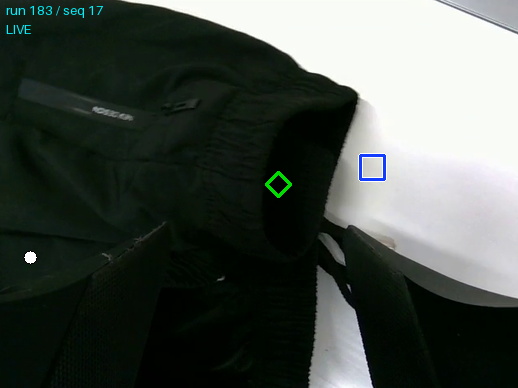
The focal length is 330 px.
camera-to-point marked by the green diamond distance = 181 mm
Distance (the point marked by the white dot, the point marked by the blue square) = 244 mm
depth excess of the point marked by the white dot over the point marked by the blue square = 46 mm
